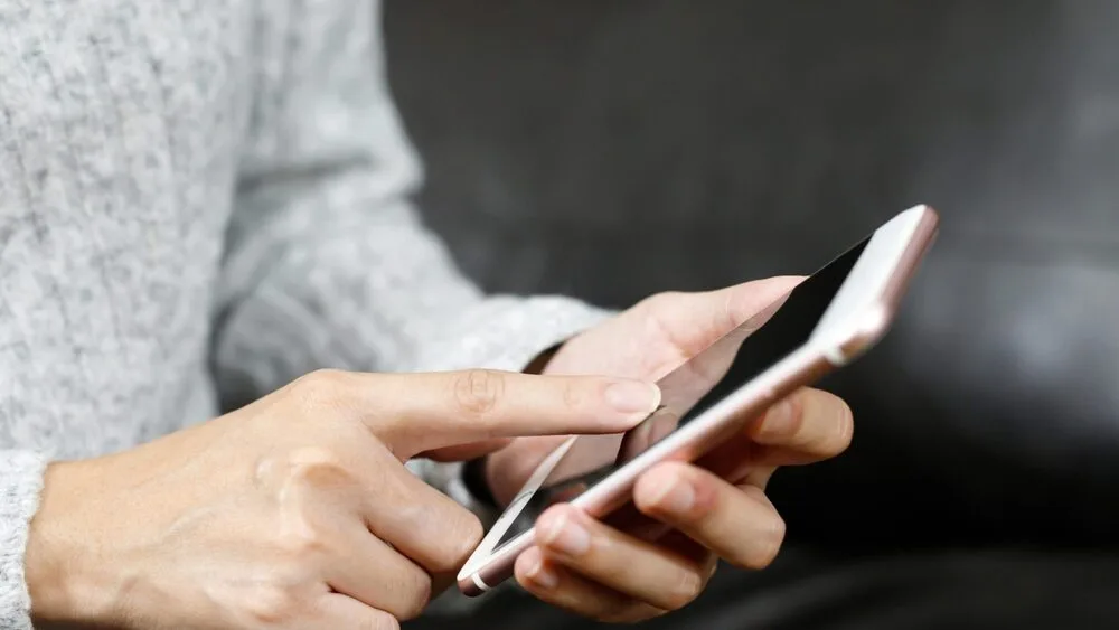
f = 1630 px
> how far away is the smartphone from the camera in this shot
The depth is 36.5 cm.
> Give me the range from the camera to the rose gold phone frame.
I'd estimate 34.1 cm.
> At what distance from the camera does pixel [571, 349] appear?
Approximately 47.1 cm.
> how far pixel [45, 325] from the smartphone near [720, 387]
It's about 19.6 cm.
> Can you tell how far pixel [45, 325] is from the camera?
It's roughly 44.6 cm from the lens.
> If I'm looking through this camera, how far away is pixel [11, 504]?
Its depth is about 38.7 cm.
